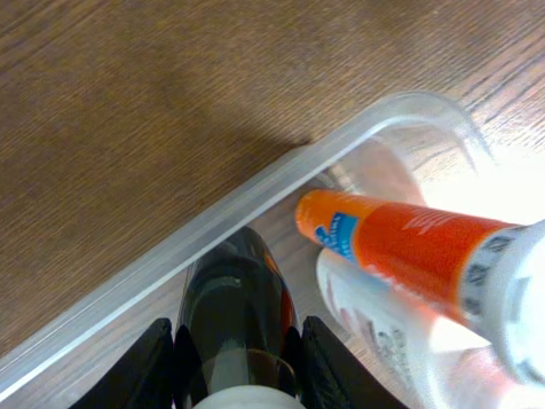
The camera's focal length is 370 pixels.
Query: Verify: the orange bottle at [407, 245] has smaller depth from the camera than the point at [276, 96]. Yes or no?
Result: yes
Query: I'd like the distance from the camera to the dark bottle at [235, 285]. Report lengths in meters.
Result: 0.096 m from the camera.
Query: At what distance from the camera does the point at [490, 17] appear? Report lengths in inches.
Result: 8.4 in from the camera.
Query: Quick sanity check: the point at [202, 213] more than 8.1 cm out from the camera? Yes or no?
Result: yes
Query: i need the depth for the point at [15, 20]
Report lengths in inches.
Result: I'd estimate 6.7 in.
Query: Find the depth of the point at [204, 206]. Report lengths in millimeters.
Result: It's about 198 mm away.
